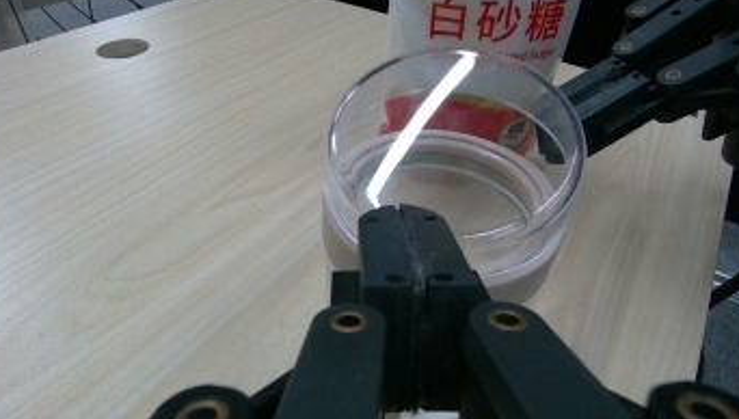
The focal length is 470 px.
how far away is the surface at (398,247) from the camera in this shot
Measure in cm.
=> The camera is 9.4 centimetres from the surface at (398,247).
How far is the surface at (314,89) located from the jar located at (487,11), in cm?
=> About 20.1 centimetres.
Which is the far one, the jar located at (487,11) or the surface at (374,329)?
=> I think the jar located at (487,11).
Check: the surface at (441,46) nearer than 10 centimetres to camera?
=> No
